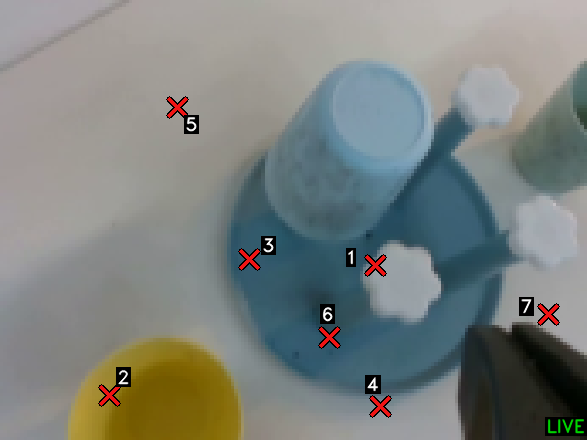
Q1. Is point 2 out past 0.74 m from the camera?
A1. No

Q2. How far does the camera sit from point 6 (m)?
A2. Around 0.374 m.

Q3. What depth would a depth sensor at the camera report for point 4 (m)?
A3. Its depth is about 0.366 m.

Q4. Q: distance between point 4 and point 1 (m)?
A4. I get 0.163 m.

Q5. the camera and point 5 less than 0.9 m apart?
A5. Yes

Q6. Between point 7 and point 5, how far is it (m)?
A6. It comes to 0.311 m.

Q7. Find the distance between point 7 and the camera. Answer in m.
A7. About 0.401 m from the camera.

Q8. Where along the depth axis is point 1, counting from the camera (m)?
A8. Approximately 0.240 m.

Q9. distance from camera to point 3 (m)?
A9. Maybe 0.384 m.

